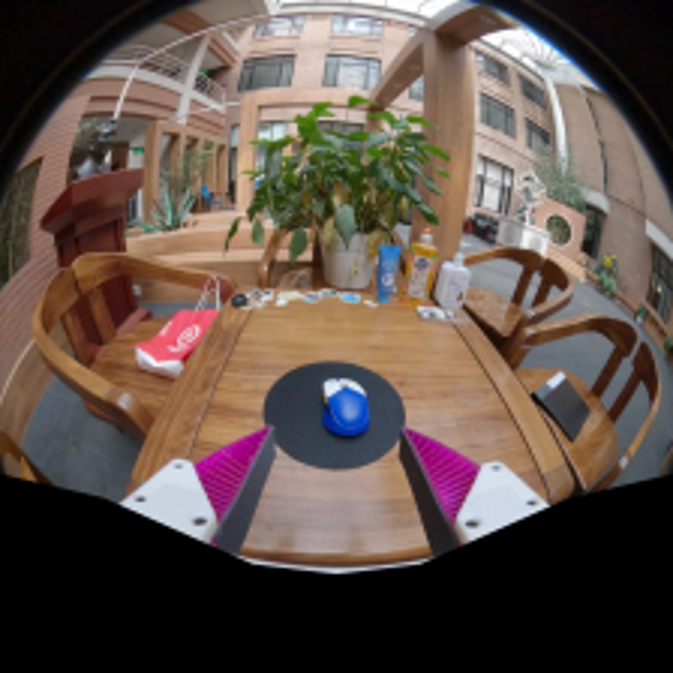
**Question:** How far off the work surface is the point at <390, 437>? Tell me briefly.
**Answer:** Its height is 0.0 cm.

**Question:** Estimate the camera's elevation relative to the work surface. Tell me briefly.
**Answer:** It's 30.7 cm up.

